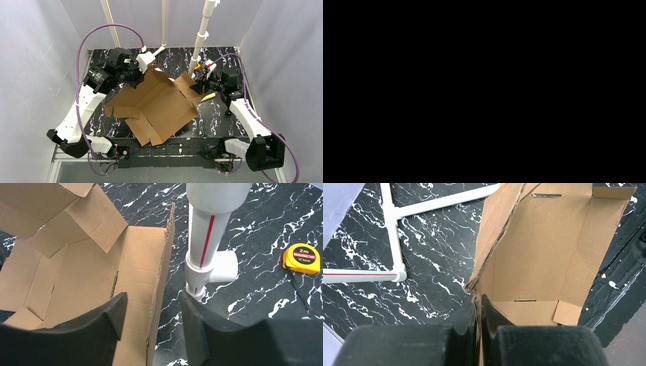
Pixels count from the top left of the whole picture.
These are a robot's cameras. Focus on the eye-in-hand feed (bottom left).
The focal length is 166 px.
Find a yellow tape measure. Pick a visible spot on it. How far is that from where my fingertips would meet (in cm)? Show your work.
Where the fingertips would meet: pixel (153, 295), depth ~ 14.9 cm
Yellow tape measure: pixel (301, 258), depth ~ 31.8 cm
Ahead = object depth - fingertip depth = 31.8 - 14.9 = 16.9 cm
Right of the fingertips ~ 27.9 cm
Down from the fingertips ~ -5.2 cm
Distance = sqrt(ahead**2 + right**2 + down**2) = sqrt(16.9**2 + 27.9**2 + (-5.2)**2) = 33.0 cm
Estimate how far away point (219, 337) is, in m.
0.06
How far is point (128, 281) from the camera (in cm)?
19.4
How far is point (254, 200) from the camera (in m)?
0.41
